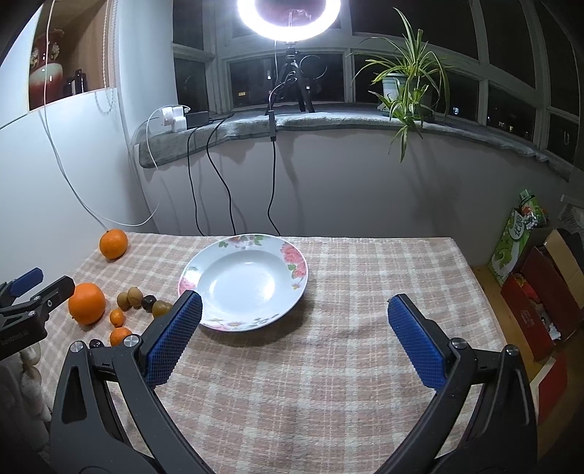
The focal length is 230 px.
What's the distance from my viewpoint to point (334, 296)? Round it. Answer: 29 cm
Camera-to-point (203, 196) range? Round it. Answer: 58 cm
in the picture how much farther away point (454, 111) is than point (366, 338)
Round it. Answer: 72 cm
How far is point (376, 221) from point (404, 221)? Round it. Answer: 8 cm
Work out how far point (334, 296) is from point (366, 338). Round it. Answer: 8 cm
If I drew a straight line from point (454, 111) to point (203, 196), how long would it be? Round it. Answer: 141 cm
